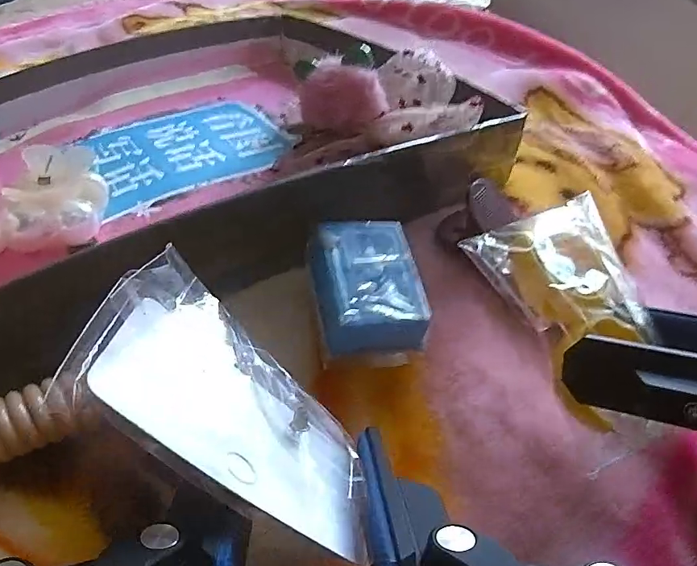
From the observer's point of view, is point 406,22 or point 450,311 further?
point 406,22

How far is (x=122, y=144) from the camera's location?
0.23 m

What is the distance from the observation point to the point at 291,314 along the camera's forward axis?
167 mm

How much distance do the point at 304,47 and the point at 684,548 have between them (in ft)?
1.22

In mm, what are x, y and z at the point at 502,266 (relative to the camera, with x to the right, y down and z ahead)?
(48, -6, 150)

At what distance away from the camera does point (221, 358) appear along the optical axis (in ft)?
0.31

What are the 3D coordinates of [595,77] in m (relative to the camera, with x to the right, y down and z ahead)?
(0.239, -0.199, 0.406)

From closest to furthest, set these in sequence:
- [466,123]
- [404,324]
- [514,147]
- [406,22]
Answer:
[404,324]
[466,123]
[514,147]
[406,22]

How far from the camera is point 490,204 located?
18.5 cm

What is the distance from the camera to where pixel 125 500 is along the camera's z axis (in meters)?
0.11

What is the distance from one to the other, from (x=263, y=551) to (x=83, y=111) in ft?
0.93

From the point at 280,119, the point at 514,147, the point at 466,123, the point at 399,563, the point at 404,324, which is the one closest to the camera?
the point at 399,563

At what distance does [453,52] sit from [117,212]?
35.6 centimetres

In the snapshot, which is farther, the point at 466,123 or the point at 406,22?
the point at 406,22

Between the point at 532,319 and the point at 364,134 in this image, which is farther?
the point at 364,134

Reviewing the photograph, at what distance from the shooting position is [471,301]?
0.598 feet

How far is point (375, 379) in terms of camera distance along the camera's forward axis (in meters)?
0.15

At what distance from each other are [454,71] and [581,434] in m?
0.33

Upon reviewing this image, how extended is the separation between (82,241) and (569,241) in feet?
0.57

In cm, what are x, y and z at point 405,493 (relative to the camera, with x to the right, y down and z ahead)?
(1.2, 4.2, 9.4)

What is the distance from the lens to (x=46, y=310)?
0.390 ft

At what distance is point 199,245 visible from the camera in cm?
14.3

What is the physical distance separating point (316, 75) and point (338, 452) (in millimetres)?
163
